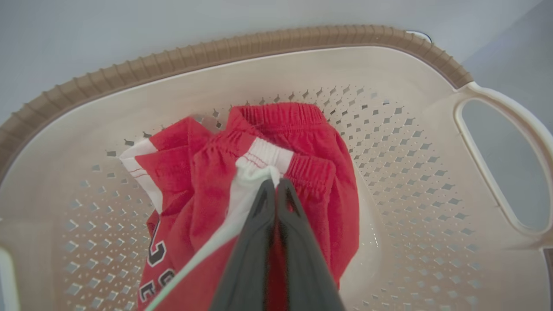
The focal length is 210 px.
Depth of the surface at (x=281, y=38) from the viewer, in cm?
15.2

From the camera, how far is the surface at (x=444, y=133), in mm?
139

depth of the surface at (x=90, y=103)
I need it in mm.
129

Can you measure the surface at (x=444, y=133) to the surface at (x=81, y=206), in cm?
28.0

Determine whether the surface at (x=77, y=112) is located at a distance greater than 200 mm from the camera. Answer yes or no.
no

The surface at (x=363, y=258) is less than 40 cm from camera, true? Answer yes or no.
yes

